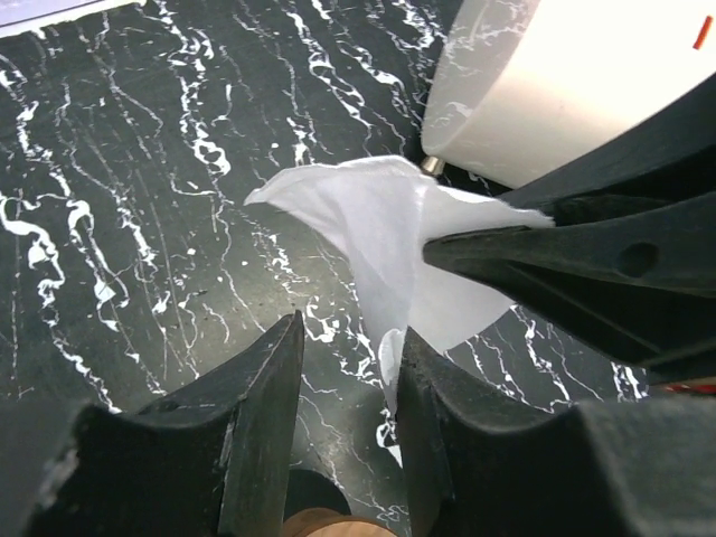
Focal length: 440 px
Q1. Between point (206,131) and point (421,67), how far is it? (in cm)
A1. 26.1 centimetres.

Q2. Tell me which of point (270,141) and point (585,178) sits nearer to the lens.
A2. Point (585,178).

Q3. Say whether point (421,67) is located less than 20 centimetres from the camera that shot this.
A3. No.

